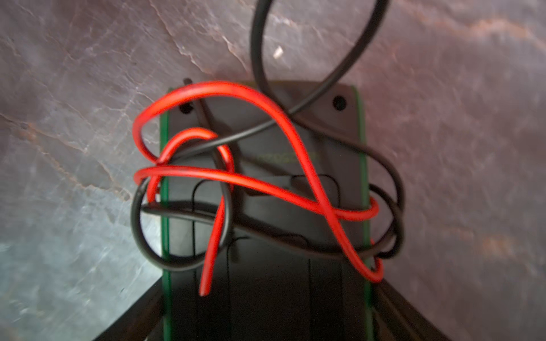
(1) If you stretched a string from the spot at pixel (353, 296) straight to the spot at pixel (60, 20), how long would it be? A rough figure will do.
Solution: roughly 8 inches
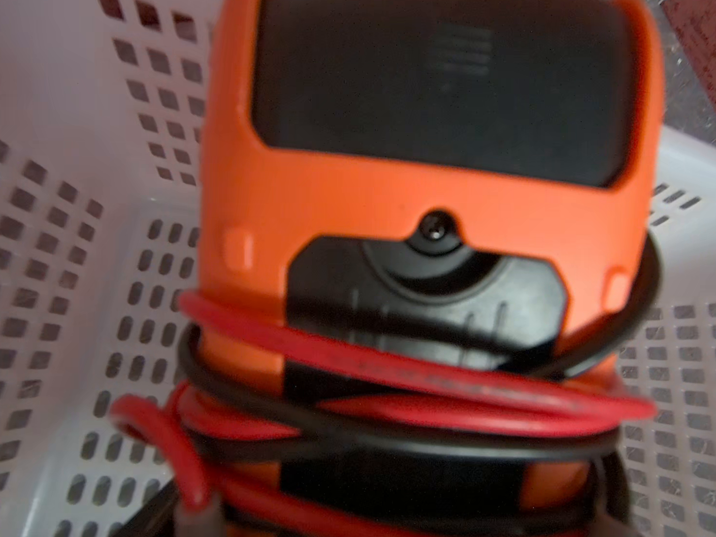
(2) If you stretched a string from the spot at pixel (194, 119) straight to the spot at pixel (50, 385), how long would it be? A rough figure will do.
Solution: roughly 4 inches
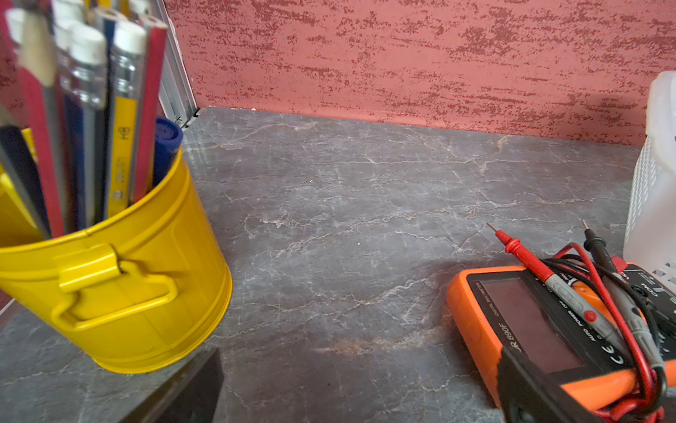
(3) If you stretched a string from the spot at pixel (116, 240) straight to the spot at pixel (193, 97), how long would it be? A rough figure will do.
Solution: roughly 16 inches
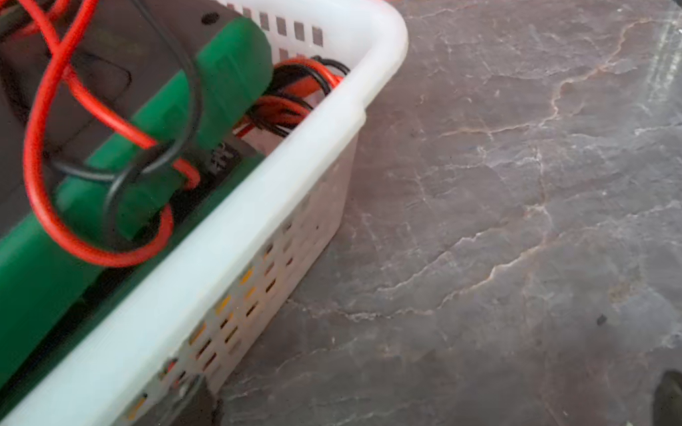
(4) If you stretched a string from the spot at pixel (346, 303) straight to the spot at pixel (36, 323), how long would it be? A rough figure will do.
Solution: roughly 5 inches
